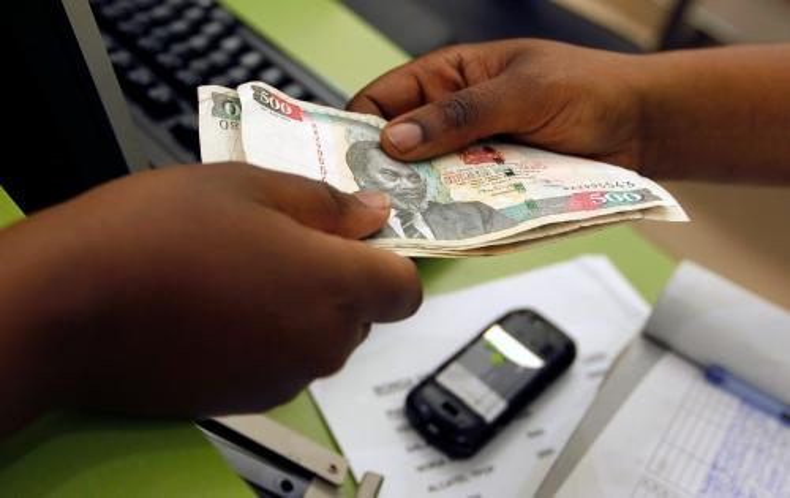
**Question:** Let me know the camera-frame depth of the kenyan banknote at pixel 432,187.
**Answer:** Roughly 31.6cm

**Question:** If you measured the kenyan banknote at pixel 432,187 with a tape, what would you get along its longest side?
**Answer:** Roughly 14.2cm

